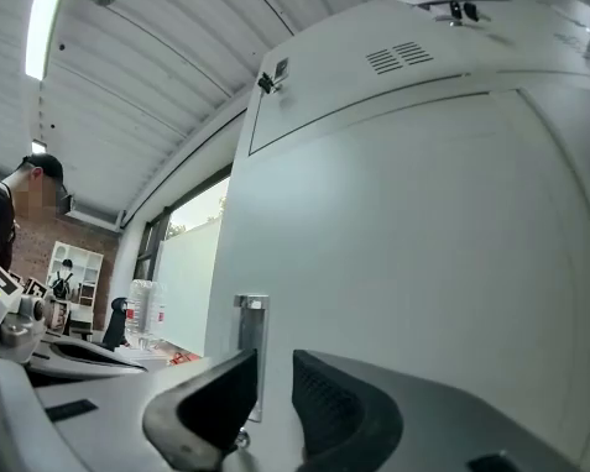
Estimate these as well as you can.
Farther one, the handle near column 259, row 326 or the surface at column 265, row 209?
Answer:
The surface at column 265, row 209
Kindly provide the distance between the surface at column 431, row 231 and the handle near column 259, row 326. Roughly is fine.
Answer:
~13 centimeters
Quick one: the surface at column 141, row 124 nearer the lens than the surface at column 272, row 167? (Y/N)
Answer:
N
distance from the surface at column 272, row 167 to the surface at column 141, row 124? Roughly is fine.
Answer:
~224 centimeters
